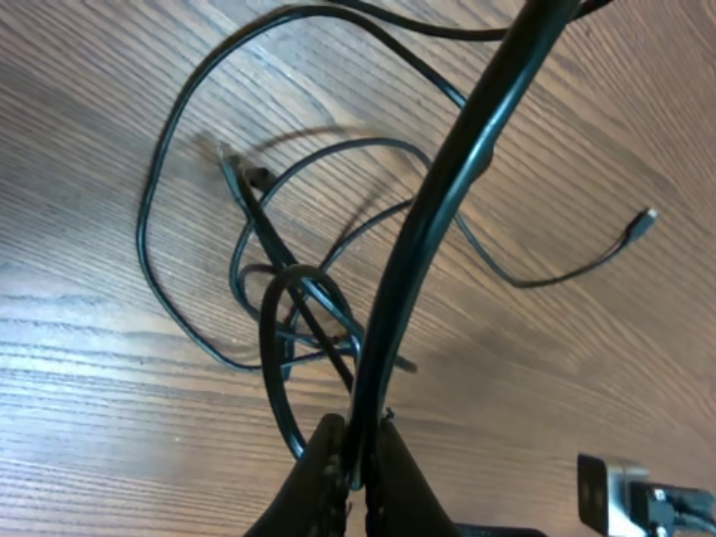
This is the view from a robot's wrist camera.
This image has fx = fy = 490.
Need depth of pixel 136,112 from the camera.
About 0.244 meters
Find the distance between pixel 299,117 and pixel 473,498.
About 0.431 meters
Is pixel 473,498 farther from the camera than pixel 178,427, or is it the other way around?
Pixel 473,498
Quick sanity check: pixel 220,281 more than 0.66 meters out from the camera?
No
